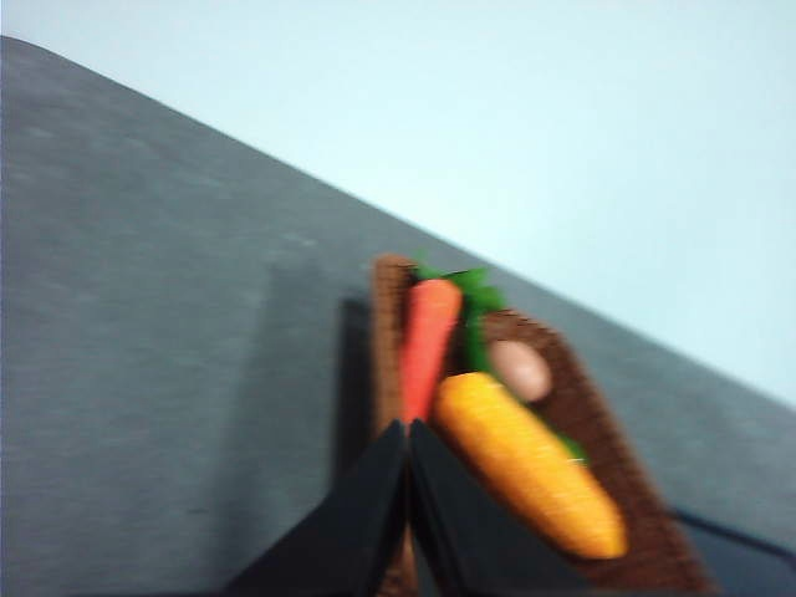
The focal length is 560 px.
The horizontal direction the brown wicker basket at (621, 491) must move in the image to reach the red-orange carrot is left.
Vertical direction of the tan egg from the yellow-orange corn in the frame: up
The sideways direction that takes the gripper away from the tan egg is left.
Sideways direction for the yellow-orange corn to reach alignment with the gripper, in image terms: left.
The answer for where the yellow-orange corn is vertically in the image relative to the red-orange carrot is down.
